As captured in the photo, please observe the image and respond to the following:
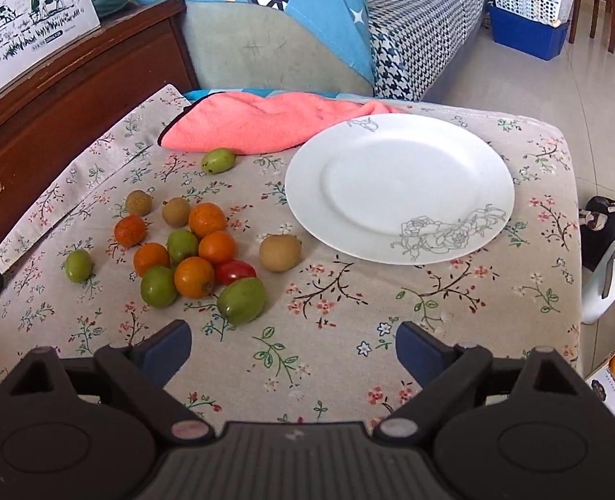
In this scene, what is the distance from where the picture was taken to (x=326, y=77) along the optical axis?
1.515ft

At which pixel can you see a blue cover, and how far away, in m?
(289,7), 0.392 m

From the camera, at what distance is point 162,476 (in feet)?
0.141

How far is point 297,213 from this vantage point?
285mm

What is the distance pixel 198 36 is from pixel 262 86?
0.148 m

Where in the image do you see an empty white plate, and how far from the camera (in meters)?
(399,188), 0.303 meters

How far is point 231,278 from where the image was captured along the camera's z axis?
249 millimetres

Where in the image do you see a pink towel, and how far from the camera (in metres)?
[251, 121], 0.383 metres

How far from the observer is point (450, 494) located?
4.1cm

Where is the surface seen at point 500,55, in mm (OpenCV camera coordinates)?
(877, -862, 1249)

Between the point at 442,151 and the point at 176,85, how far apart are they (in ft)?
1.483

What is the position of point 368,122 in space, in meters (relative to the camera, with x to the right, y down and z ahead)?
(0.067, -0.137, 0.362)

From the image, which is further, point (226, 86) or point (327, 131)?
point (226, 86)

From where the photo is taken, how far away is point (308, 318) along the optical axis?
23.8 centimetres

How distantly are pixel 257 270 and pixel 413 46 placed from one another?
58.9 centimetres

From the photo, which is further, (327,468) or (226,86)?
(226,86)

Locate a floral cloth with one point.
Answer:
(346, 303)

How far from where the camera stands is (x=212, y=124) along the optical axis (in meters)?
0.401

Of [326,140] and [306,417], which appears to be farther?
[326,140]

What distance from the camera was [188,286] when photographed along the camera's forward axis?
245mm

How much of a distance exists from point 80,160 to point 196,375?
0.360 metres
